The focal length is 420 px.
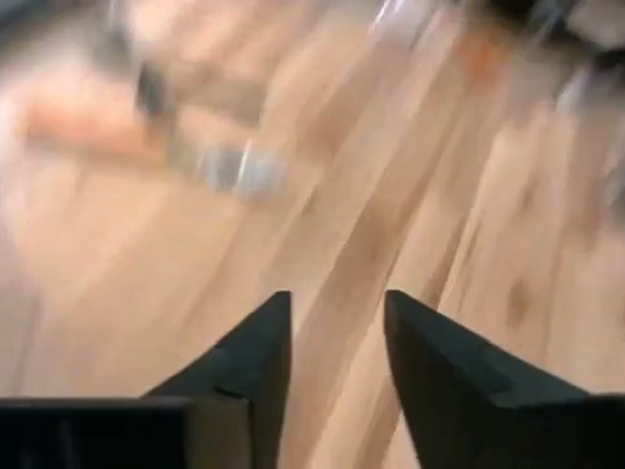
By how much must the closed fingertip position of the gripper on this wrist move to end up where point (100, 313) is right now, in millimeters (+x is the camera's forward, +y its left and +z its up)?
(154, 142, -30)

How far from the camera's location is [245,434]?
2.14 inches

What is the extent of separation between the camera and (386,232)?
0.36m

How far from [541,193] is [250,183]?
29.7 cm

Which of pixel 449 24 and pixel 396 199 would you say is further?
pixel 449 24

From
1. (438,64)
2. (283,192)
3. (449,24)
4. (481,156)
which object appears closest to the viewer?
(283,192)

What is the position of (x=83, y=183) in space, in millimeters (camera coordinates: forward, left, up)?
(303, 167, 37)

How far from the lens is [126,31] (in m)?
0.39

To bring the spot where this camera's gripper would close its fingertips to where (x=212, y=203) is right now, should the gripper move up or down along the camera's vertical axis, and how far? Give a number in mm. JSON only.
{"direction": "up", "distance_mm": 44}

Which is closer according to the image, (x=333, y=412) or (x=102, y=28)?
(x=333, y=412)

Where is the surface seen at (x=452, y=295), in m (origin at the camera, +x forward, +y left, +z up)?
(0.345, -0.114, -0.049)

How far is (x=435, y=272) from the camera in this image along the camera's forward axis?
0.35 meters

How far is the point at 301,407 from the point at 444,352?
22.1cm

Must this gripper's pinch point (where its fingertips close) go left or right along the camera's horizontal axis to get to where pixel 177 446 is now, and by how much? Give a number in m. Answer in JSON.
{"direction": "left", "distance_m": 0.019}

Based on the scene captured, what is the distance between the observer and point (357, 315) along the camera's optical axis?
313mm

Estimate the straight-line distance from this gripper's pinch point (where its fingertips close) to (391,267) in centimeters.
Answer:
23.8

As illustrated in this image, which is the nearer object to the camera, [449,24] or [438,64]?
[438,64]

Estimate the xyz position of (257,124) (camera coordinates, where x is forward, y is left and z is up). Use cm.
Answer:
(37.5, 4.9, 9.8)

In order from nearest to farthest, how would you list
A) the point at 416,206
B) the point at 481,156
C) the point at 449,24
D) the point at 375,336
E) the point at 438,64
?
the point at 375,336
the point at 416,206
the point at 481,156
the point at 438,64
the point at 449,24

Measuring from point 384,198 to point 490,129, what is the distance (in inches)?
6.93

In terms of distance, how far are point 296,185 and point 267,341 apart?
286 mm

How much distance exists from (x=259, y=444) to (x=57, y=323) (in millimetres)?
242

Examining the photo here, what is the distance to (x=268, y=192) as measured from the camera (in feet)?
1.13

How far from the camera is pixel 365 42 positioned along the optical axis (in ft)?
1.56

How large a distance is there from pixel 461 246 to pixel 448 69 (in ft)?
0.78

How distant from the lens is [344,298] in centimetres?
31.6

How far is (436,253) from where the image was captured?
1.183 ft
